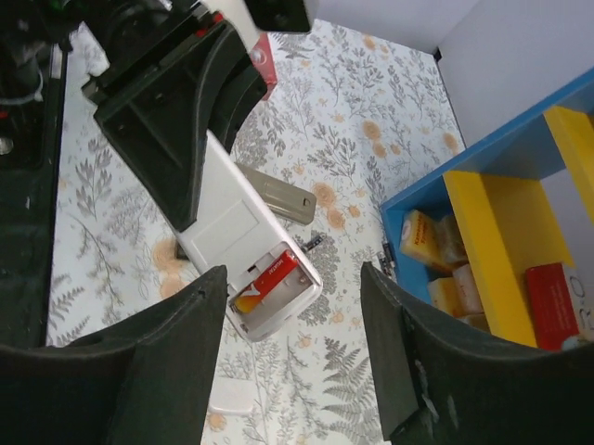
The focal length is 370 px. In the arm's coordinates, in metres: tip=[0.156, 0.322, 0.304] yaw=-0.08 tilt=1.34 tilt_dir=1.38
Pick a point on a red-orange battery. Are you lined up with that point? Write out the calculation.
Red-orange battery: at (288, 261)
Where the gripper would land if lowered vertically: (249, 303)
Gap right in the image ~ 0.014 m
Gap up in the image ~ 0.019 m
Image right, in the arm's axes = (cos(yaw), sin(yaw)) = (cos(-0.08), sin(-0.08)) = (0.997, -0.080)
Image up, in the arm's axes = (-sin(yaw), cos(yaw)) = (0.080, 0.997)
Move = gap right * image right + gap up * image up = 0.014 * (0.997, -0.080) + 0.019 * (0.080, 0.997) = (0.015, 0.018) m
Target = tip + move = (0.156, 0.322) + (0.015, 0.018) = (0.171, 0.340) m
Length of the move = sqrt(0.015**2 + 0.018**2) = 0.023 m
Lined up (within 0.02 m)? 0.023 >= 0.02, so no
